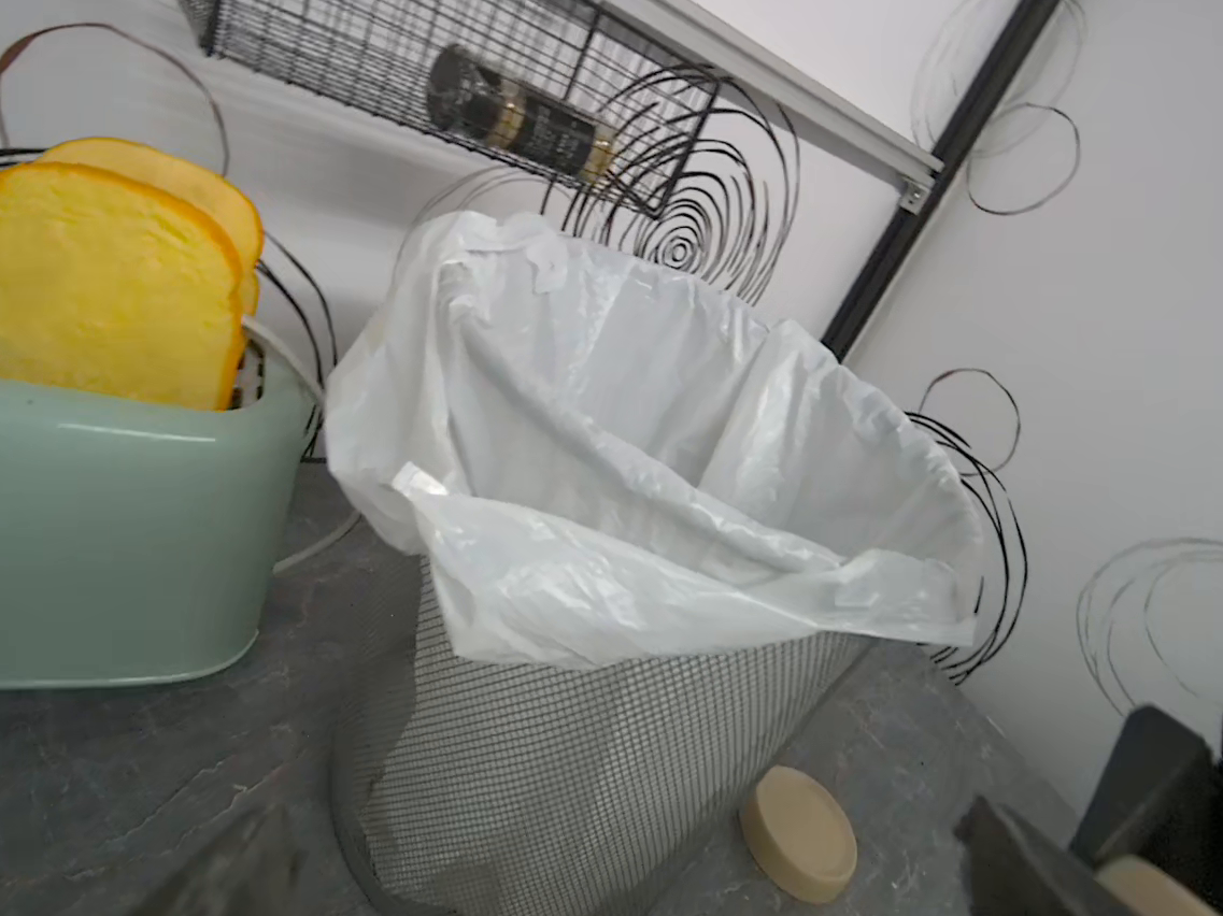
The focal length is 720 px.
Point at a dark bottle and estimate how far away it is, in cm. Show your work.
Position in the image: (510, 116)
Endpoints: (429, 77), (605, 170)
Apparent size = √((605 - 429)² + (170 - 77)²) = 199 px
Actual size ≈ 10.8 cm
Distance from the camera = focal length × actual size / apparent size = 720 × 10.8 / 199 = 39.1 cm
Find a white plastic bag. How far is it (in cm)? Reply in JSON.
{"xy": [653, 484], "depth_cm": 21.7}
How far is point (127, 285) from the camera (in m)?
0.320
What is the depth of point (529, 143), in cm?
40.3
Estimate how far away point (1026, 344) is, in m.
0.793
